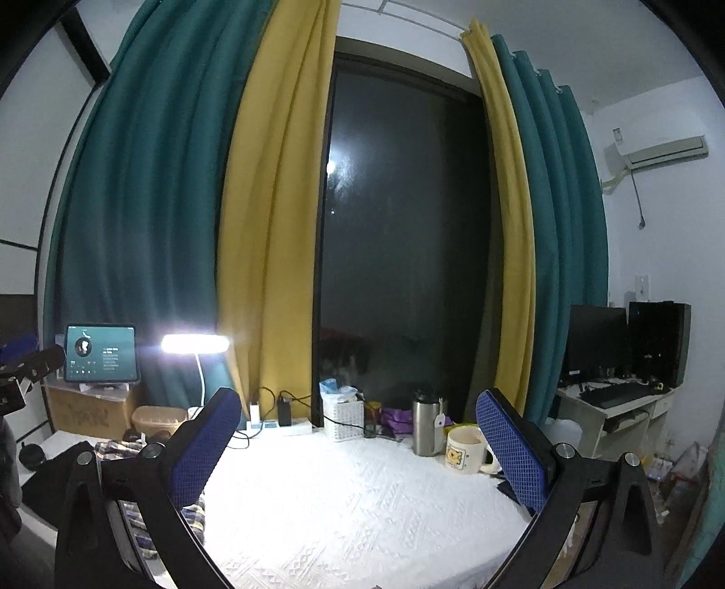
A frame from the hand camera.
Operator: What is the depth value of the pants seen at 190,512? Roughly is fine. Say it as you would aloud.
Robot: Three hundred nine millimetres.
Operator: What is the distance between the pants seen at 190,512 and the computer desk seen at 588,420, measured point to point? Roughly is fine. Say it as you would aloud.
Robot: One thousand two hundred eighty-two millimetres.
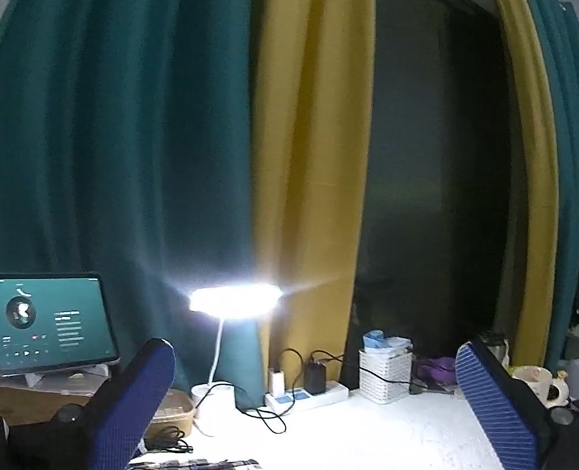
Operator: What is the depth value of the lit desk lamp seen at 235,301? Roughly is fine. Say it as you would aloud.
Robot: Five hundred eleven millimetres.
Operator: What is the distance between pixel 386,394 and the lit desk lamp seen at 235,301, measured point to point? Roughly is fine. Say it as you would aloud.
Robot: Four hundred twenty millimetres.
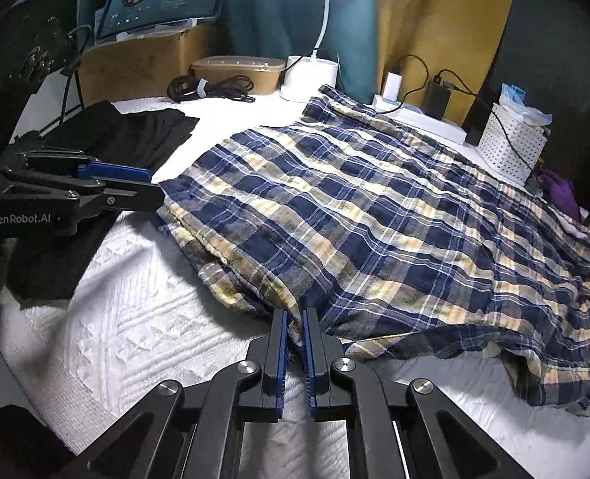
Operator: What is the depth value of the white cover seen at 132,325? Roughly is fine. Say it as you would aloud.
Robot: One hundred eleven millimetres.
Operator: What is the distance between the plaid pants seen at 376,228 and the white cover seen at 132,325, measured point to point? Roughly is fine. Say it as you would aloud.
Robot: One hundred sixty-three millimetres.
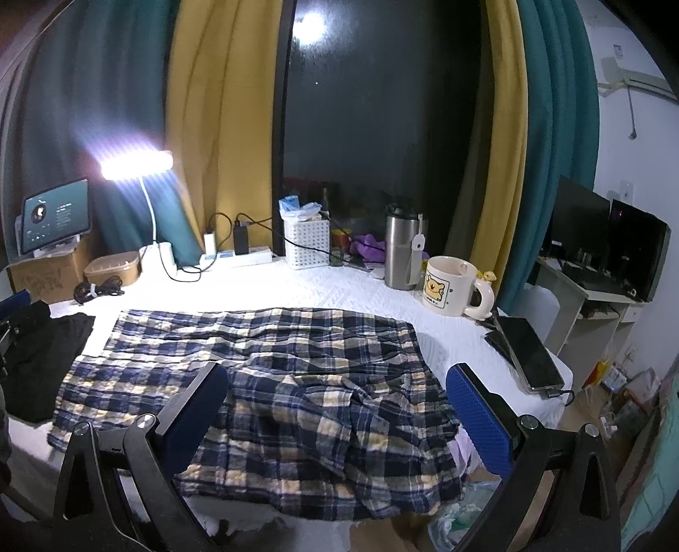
Operator: What is the depth value of the mug seen at 450,287? Roughly is fine. Say it as you would aloud.
Robot: Four hundred eleven millimetres.
Operator: What is the distance between the mug seen at 450,287 and pixel 416,416, measured point to point? Roughly is fine. Say it as you would aloud.
Robot: Two hundred sixty-three millimetres.
